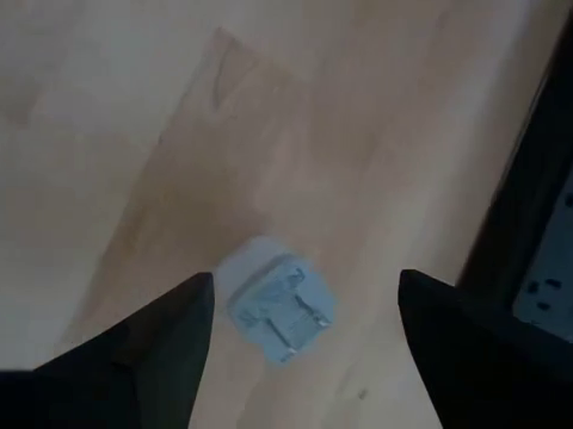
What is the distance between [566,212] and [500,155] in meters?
0.042

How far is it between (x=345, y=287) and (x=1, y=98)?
158 mm

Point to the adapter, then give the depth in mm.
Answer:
(279, 302), 136 mm

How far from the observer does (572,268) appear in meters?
0.204

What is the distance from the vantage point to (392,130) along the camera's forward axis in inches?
7.32

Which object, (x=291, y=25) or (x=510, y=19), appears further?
(x=510, y=19)

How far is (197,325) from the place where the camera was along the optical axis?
8.3cm

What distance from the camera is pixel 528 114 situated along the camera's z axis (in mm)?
217

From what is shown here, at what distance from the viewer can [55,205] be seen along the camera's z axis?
5.32 inches

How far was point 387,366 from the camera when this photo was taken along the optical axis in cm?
20.5

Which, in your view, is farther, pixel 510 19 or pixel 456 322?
pixel 510 19

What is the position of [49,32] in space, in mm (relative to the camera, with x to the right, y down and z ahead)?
(-81, -62, 127)

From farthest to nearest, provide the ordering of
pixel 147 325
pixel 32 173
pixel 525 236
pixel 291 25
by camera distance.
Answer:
pixel 525 236
pixel 291 25
pixel 32 173
pixel 147 325

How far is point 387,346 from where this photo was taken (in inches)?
8.02

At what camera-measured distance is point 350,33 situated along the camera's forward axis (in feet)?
0.559

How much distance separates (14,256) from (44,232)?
0.013 meters

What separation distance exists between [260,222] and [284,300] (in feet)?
0.139

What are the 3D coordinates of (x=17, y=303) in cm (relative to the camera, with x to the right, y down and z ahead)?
(-9.8, 3.2, 13.4)
